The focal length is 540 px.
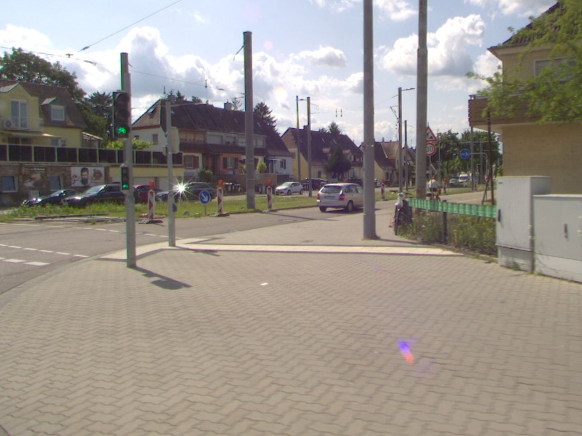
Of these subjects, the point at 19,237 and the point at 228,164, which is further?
the point at 228,164

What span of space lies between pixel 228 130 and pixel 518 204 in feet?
213

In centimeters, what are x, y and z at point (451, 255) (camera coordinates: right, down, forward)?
(308, 68, 1023)

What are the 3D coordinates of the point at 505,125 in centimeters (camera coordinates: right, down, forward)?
(808, -335, 1972)

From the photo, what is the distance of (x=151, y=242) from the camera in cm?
1507

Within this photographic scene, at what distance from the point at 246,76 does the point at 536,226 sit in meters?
21.3

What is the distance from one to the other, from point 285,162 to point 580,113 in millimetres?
71564

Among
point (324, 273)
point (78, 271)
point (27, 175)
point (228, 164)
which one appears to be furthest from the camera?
point (228, 164)

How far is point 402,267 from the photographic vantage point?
8.92 metres

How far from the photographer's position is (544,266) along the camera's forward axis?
755cm

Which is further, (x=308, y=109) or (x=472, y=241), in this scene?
(x=308, y=109)

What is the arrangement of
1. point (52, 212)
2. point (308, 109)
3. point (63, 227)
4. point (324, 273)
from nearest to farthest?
point (324, 273) < point (63, 227) < point (52, 212) < point (308, 109)

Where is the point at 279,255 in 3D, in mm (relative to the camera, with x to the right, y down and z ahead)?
(-206, 721, 11040)

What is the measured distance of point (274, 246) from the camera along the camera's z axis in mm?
12617

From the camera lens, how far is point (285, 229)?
1800 cm

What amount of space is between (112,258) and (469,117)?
1416cm

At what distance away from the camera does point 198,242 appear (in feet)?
47.0

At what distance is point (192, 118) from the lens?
66652mm

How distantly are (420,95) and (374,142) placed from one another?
15.6ft

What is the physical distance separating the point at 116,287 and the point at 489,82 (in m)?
6.75

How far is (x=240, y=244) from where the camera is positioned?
13495 millimetres

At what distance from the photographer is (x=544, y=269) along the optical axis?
7.58 meters

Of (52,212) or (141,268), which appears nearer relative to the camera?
(141,268)
